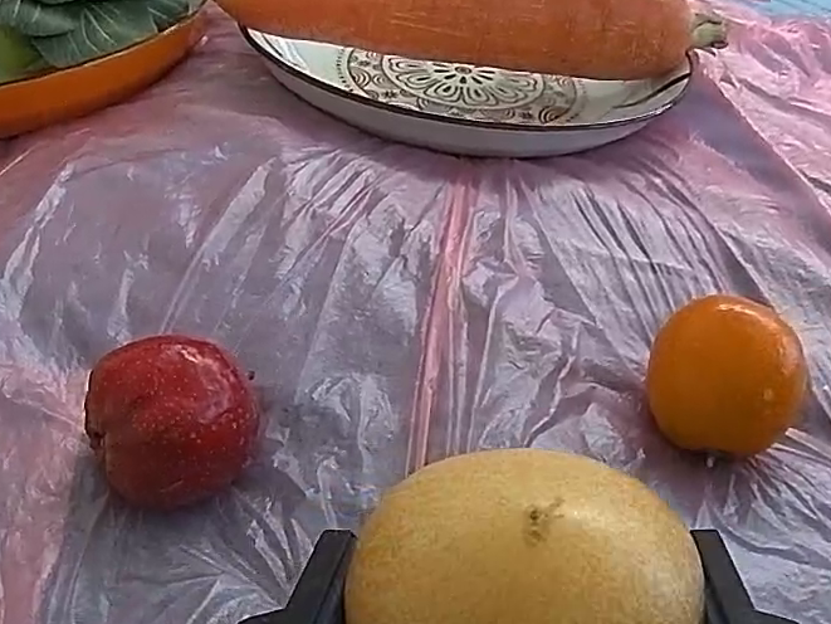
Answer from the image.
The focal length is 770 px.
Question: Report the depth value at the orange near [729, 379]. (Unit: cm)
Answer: 16.5 centimetres

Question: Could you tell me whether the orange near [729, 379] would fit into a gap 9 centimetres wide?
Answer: yes

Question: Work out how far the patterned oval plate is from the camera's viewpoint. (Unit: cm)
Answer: 25.6 centimetres

